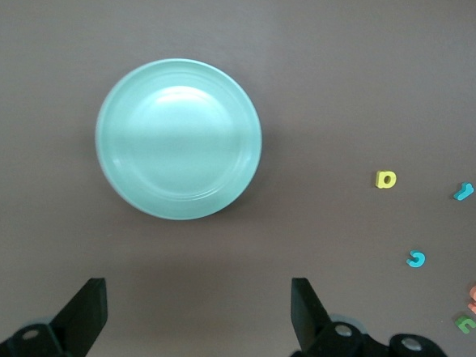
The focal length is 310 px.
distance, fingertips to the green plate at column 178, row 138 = 25.9cm
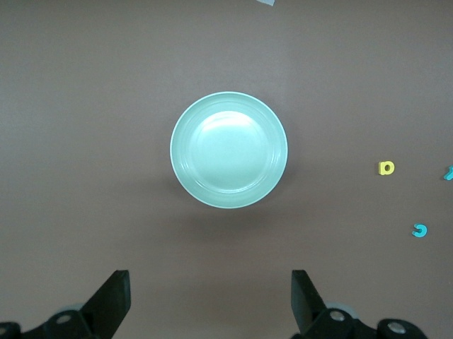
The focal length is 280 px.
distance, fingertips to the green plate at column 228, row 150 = 33.4cm
